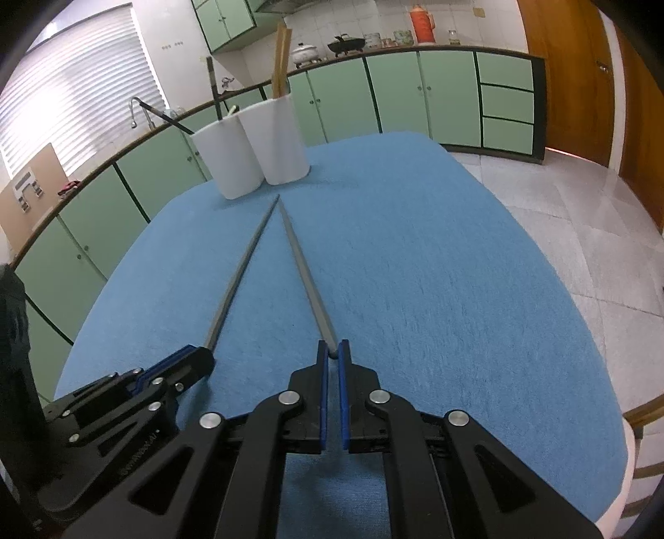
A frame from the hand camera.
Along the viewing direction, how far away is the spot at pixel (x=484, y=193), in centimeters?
22.0 cm

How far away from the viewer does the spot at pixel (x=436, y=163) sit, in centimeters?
28.6 cm

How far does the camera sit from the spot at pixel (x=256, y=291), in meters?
0.200 m

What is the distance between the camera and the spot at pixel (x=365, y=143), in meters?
0.394 m

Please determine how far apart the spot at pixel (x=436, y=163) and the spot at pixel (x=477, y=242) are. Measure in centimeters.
16.5 cm

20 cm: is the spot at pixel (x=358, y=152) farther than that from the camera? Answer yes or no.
yes

